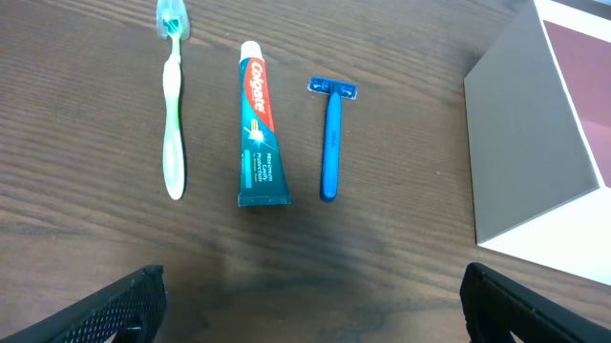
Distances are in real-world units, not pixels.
Judging from the image, how far is point x=552, y=64 from point x=294, y=90?

18.3 centimeters

what is distance of point x=142, y=123 to the camera

22.0 centimeters

Please tell me whether point x=294, y=90 or point x=452, y=311 is farther from the camera.

point x=294, y=90

